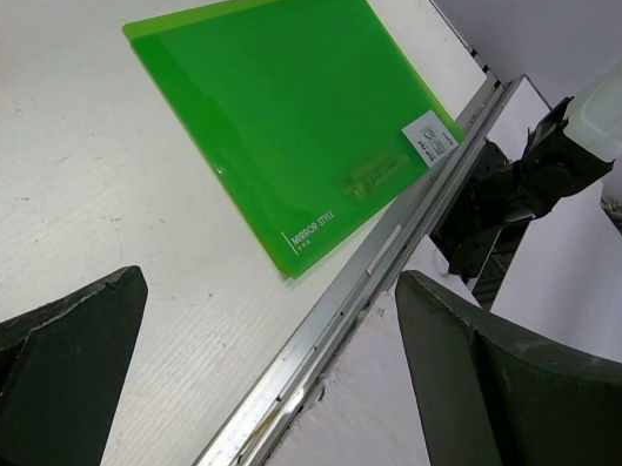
- How far back from the lens is the spot at pixel 379,75, in cm?
- 52 cm
- Depth to the spot at pixel 352,329, please. I need it in cm.
- 41 cm
- Quick one: depth of the spot at pixel 271,188, in cm?
- 39 cm
- What is the distance between the camera and the spot at pixel 476,352, in cm?
- 9 cm
- Depth-wise, the spot at pixel 385,105 or the spot at pixel 51,292: which comes first?
- the spot at pixel 51,292
